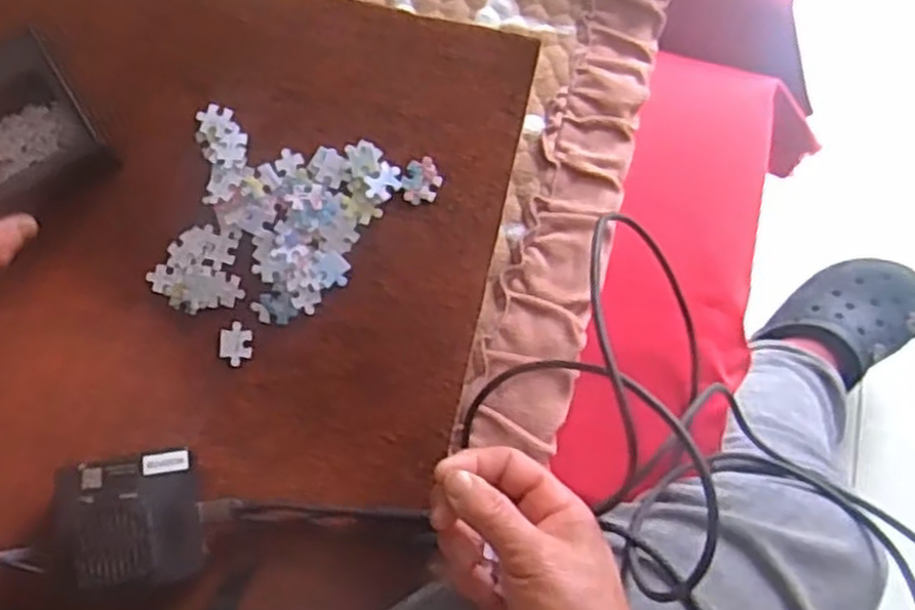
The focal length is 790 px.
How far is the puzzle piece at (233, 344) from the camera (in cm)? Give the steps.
Edges: (236, 321), (236, 367)
Real span ≈ 3.1 cm
Span in pixels = 367 - 321 = 46 px
Distance = focal length · real span / span in pixels = 790 · 3.1 / 46 = 53.2 cm
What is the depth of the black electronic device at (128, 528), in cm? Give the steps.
Edges: (52, 519), (202, 519)
Real span ≈ 8.8 cm
Span in pixels = 202 - 52 = 150 px
Distance = focal length · real span / span in pixels = 790 · 8.8 / 150 = 46.3 cm
